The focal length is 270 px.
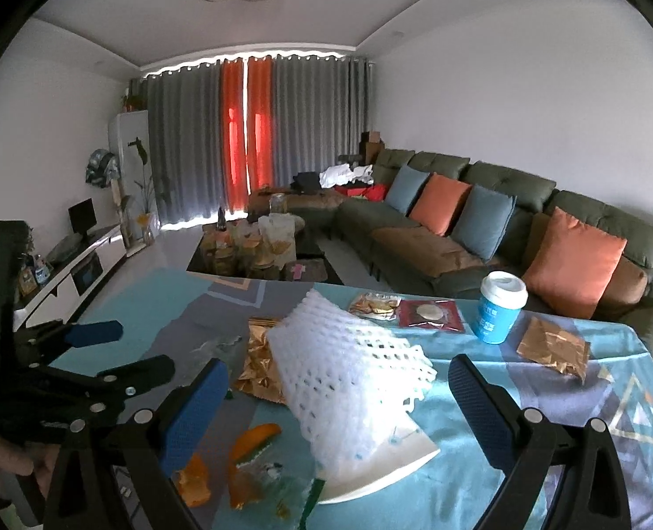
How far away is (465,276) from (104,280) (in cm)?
291.5

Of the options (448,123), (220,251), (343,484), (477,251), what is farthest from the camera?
(448,123)

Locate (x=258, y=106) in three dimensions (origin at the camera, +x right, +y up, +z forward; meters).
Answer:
(-0.926, 2.147, 3.137)

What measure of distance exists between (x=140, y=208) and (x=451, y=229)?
11.230 ft

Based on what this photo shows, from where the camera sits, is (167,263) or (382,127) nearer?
(167,263)

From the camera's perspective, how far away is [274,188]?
3.266 metres

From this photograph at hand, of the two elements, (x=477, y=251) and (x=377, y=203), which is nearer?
(x=477, y=251)

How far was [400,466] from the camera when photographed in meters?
0.134

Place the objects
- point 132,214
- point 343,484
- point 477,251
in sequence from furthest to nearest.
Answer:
point 132,214
point 477,251
point 343,484

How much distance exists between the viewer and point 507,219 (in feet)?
3.849

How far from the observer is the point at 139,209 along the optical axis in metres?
2.812

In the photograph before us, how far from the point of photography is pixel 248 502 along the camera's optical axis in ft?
0.411

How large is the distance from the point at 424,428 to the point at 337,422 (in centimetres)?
10.0

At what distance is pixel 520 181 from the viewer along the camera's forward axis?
1254 mm

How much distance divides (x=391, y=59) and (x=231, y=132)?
2.329 m

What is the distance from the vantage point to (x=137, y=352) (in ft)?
0.842

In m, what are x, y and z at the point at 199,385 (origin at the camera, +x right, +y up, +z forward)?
(-0.043, -0.039, 0.077)

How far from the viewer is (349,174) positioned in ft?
9.826

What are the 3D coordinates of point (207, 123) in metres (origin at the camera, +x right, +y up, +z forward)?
(-1.603, 1.931, 3.054)

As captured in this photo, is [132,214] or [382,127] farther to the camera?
[382,127]

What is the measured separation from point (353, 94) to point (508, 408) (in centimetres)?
412.0

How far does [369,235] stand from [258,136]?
248.6 cm

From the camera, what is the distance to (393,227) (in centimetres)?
171.1
